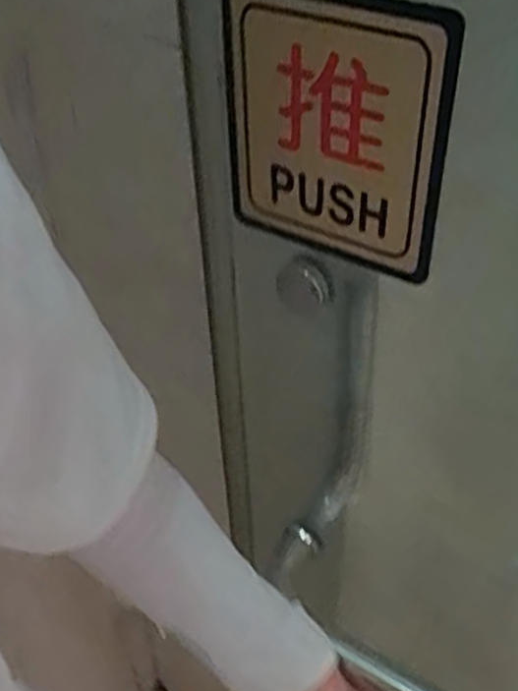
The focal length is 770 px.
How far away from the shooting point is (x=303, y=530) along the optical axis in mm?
521

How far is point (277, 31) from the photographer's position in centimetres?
31.5

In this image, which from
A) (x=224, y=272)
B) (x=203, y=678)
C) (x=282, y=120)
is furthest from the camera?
(x=203, y=678)

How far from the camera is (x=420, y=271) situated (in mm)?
335

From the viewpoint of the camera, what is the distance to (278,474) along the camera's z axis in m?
0.507

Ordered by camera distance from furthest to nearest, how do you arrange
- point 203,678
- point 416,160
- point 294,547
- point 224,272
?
point 203,678, point 294,547, point 224,272, point 416,160

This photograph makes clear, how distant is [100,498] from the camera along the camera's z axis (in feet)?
1.086

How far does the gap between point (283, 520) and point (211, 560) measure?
100 millimetres

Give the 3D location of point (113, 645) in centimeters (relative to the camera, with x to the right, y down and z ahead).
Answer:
(-24.0, 49.3, 124.4)

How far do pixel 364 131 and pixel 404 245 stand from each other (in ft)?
0.168

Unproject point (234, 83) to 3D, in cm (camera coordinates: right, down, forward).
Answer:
(-1.1, -11.4, 34.4)

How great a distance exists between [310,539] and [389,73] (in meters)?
0.326

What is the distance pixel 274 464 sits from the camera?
50.1 centimetres

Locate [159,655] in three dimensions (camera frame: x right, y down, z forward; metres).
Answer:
(-0.163, 0.506, 1.234)

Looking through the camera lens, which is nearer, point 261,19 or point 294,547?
point 261,19

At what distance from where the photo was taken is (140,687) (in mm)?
1224

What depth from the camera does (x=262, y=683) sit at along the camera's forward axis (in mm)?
439

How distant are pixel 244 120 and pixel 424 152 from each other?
0.091 meters

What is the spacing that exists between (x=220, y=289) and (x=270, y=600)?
0.184 meters

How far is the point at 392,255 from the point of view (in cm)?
34.4

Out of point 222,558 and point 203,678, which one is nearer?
point 222,558

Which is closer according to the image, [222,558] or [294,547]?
[222,558]

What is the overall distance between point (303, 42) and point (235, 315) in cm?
16.6
